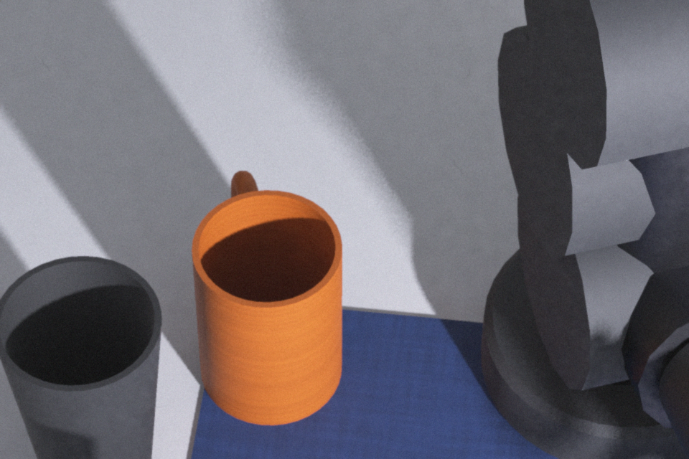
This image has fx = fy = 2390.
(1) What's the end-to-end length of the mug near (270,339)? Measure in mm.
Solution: Physically, the mug near (270,339) is about 111 mm in length.
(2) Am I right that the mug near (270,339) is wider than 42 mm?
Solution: yes
